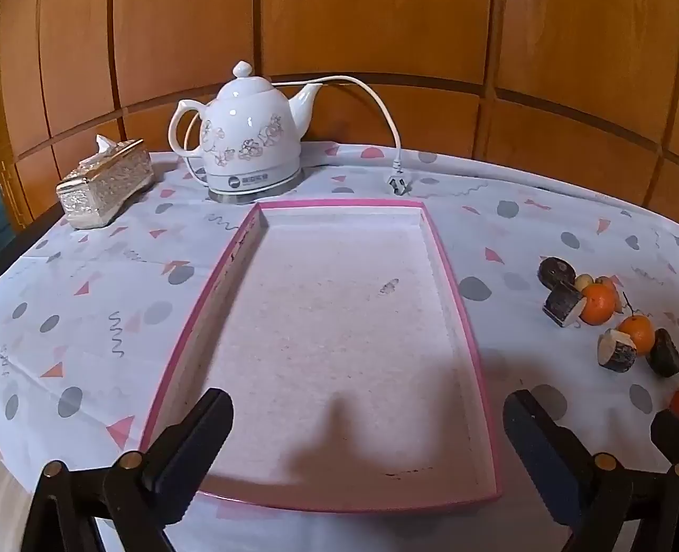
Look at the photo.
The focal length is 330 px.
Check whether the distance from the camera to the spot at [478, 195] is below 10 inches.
no

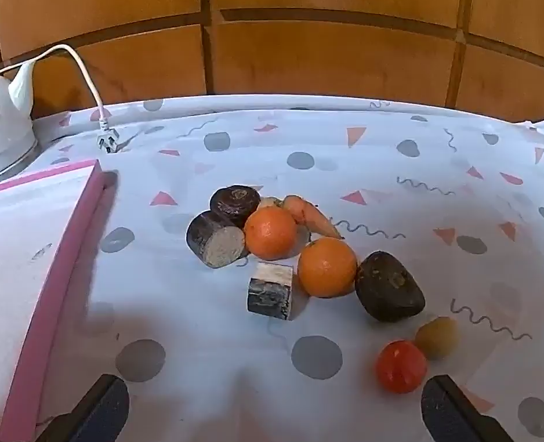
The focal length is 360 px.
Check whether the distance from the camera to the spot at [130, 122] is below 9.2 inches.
no

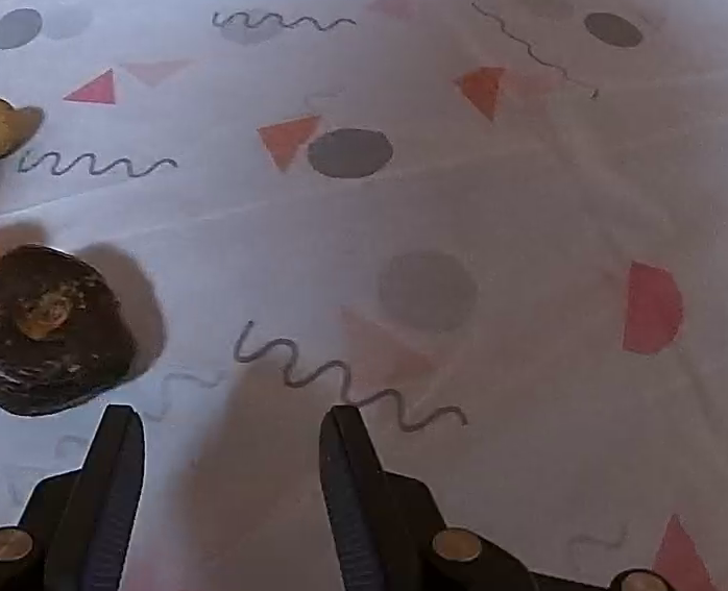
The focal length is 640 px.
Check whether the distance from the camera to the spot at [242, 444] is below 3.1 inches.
no

